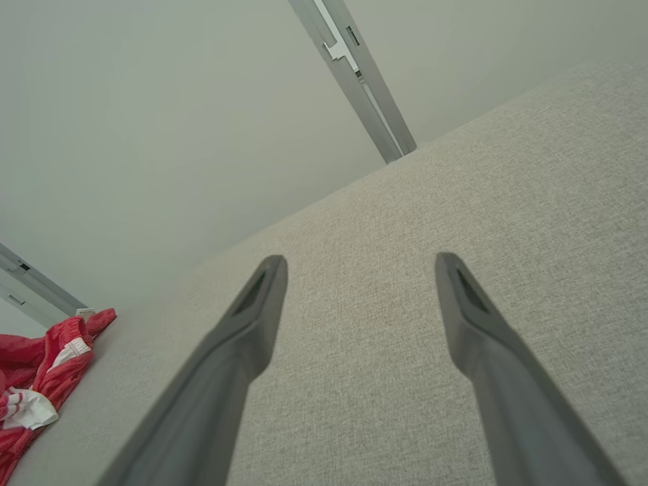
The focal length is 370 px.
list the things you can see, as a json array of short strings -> ["two gray gripper fingers", "beige fabric-like surface", "red and white cloth", "pale wall panels", "gray metal strips with slots"]
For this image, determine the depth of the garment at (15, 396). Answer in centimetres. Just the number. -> 46.8
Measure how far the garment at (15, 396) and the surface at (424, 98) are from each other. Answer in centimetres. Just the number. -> 76.9
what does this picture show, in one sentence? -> it's a tilted view past two gray gripper fingers of a beige fabric-like surface, with some red and white cloth at the left and a pale wall or partition behind.
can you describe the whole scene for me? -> a two-fingered gray gripper is open over a plain, light beige surface that looks like woven fabric. a crumpled red and white piece of cloth sits at the left edge. behind the surface are pale panels with gray metal strips that have slots in them, and the view is tilted.
